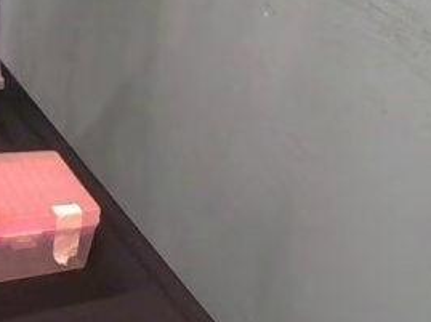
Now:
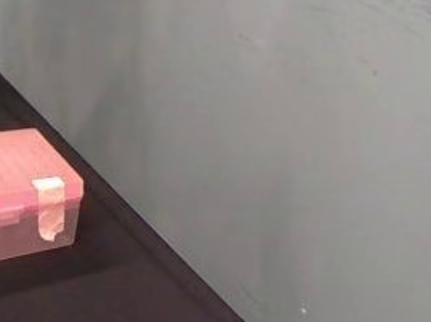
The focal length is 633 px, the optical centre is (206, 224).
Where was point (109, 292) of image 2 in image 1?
[116, 319]
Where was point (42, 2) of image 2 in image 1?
[59, 4]
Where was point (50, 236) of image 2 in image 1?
[63, 259]
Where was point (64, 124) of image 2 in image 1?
[72, 131]
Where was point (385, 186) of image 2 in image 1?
[385, 223]
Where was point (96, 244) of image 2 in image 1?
[106, 268]
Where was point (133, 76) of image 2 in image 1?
[144, 87]
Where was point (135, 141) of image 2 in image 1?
[140, 151]
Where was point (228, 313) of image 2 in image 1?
out of view
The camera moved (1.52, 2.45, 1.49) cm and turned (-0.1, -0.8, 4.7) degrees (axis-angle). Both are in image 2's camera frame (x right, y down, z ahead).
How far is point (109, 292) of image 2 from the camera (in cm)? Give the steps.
Match in image 1: (116, 319)
Lens distortion: small
Without the rotation = (116, 319) rotated by (0.1, 0.8, -4.7) degrees = (133, 324)
Shift in y = 324 − 292 = 32 px
Pixels from centre = 324 − 224 = 100 px
Depth = (focal length × move down − pixels from centre × move ahead) ÷ shift = (633 × 2.45 − 100 × 1.49) ÷ 32 = (1550.85 − 149) ÷ 32 = 1401.85 ÷ 32 = 43.8 cm
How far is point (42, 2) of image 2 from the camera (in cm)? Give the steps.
Match in image 1: (59, 4)
Lens distortion: small
Without the rotation = (59, 4) rotated by (0.1, 0.8, -4.7) degrees = (51, 16)
Shift in y = 16 − 2 = 14 px
Pixels from centre = 16 − 224 = -208 px
Depth = (focal length × move down − pixels from centre × move ahead) ÷ shift = (633 × 2.45 − (-208) × 1.49) ÷ 14 = (1550.85 − (-309.92)) ÷ 14 = 1860.77 ÷ 14 = 132.9 cm
